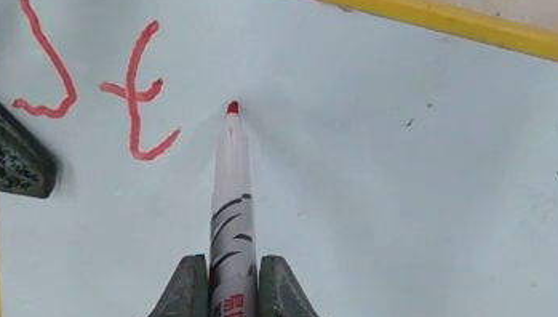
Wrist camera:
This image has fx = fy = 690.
[request] Determine the distance from the spot at column 477, row 18 to the spot at column 264, row 37. Answer in mm. Digits only.
[reply] 53
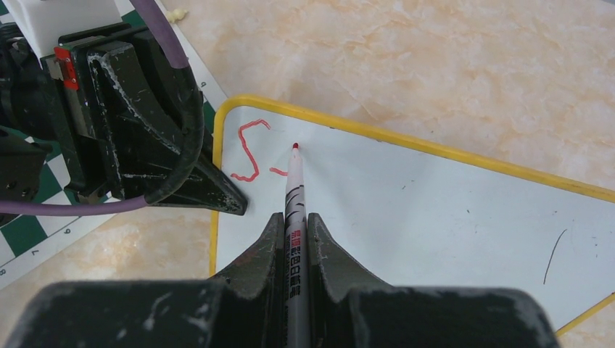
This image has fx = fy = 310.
[request] Determine the distance from the spot at column 446, row 90 to the spot at column 39, row 206. Answer in mm. Digits only.
[reply] 392
